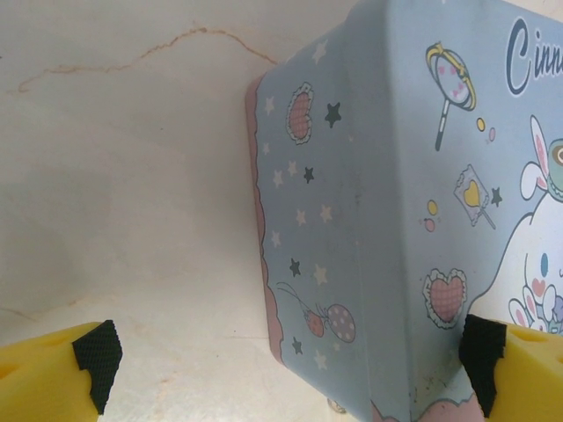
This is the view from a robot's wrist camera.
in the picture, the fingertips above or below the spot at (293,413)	above
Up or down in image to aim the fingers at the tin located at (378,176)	up
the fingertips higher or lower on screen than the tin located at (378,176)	lower
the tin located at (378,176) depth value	0.079m
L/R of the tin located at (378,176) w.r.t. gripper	right
